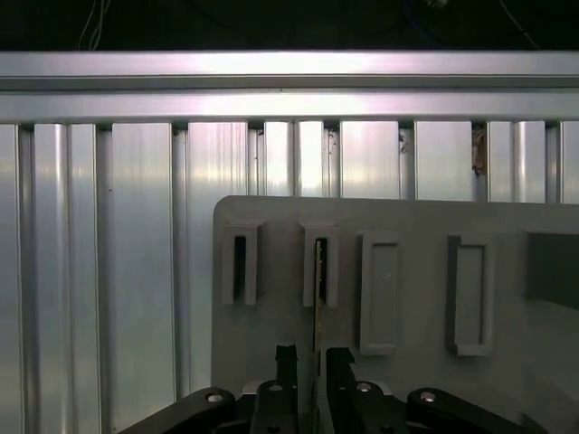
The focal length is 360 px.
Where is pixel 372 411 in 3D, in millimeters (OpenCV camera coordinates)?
(24, 53, 100)

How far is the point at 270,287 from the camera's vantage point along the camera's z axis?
0.181 m

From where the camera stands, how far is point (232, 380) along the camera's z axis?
0.182 m

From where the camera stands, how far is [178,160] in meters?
0.190

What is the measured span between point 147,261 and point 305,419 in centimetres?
11.3

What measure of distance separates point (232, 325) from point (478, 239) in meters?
0.128

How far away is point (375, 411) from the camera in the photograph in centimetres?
10.0

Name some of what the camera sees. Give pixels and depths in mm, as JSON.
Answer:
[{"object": "grey tray", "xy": [407, 218], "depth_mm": 182}, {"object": "ram stick", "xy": [318, 289], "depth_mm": 160}, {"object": "ribbed aluminium table", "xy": [109, 272], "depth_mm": 188}]

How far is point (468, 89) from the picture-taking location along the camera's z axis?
0.190 meters

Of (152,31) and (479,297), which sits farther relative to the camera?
(152,31)

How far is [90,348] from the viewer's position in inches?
7.36

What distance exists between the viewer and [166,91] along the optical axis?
18.7 centimetres

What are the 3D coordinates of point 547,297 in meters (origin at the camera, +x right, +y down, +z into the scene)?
(0.124, 0.036, 0.169)

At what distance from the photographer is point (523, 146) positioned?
0.624ft

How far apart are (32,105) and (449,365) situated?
255 mm

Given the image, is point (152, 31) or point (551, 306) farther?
point (152, 31)

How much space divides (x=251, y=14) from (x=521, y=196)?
101.9 cm
